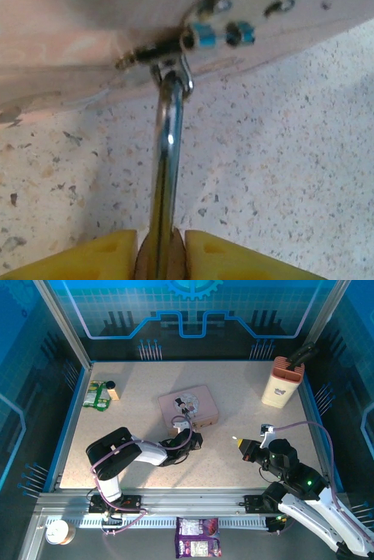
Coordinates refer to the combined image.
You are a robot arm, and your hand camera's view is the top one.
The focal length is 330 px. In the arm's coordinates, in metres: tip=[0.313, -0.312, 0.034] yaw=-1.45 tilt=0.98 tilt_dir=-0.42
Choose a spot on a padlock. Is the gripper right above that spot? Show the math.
Padlock: at (163, 188)
Where the gripper would land: (120, 247)
Gap right in the image: about -0.020 m (measured parallel to the ground, though from here the point appears right of the landing spot)
Gap up in the image: about 0.012 m
Image right, in the arm's axes = (cos(yaw), sin(yaw)) = (cos(-1.45), sin(-1.45)) = (0.121, -0.993)
Image up, in the arm's axes = (-sin(yaw), cos(yaw)) = (0.993, 0.121)
Move = gap right * image right + gap up * image up = -0.020 * (0.121, -0.993) + 0.012 * (0.993, 0.121) = (0.009, 0.021) m
New position = tip + move = (0.313, -0.312) + (0.009, 0.021) = (0.322, -0.291) m
Length of the move = sqrt(0.009^2 + 0.021^2) = 0.023 m
Lined up (within 0.02 m)? 0.023 >= 0.02, so no
